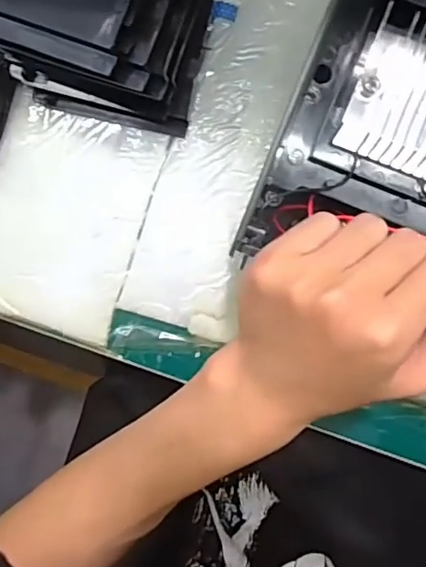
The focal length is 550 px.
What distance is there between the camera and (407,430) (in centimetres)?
41.1

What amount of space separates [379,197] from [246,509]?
0.747 ft

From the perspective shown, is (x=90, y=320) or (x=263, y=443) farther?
(x=90, y=320)

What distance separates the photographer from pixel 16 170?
396mm

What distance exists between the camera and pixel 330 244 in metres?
0.237

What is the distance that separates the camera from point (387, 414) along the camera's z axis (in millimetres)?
410

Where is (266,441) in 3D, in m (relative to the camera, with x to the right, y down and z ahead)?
(0.025, 0.074, 0.281)

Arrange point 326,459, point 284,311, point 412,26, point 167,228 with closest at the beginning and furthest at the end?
1. point 284,311
2. point 412,26
3. point 167,228
4. point 326,459

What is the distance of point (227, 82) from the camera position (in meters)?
0.381

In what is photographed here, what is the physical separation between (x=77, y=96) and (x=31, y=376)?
0.912m

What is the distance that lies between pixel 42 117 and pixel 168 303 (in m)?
0.163

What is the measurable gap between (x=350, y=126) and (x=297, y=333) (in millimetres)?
121

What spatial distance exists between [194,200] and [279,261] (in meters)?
0.169

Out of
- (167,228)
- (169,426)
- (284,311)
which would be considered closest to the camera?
(284,311)

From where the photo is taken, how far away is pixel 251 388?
0.267 meters

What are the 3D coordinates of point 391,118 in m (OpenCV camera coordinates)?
(0.093, -0.086, 0.281)

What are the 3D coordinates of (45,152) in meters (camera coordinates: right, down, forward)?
(-0.123, -0.096, 0.393)

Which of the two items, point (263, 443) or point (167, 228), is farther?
point (167, 228)

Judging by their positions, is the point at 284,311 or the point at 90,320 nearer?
the point at 284,311

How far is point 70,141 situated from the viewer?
390 millimetres

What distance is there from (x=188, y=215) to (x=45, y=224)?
0.350 ft

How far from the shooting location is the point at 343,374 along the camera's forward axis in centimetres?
23.7

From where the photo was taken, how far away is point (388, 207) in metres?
0.295
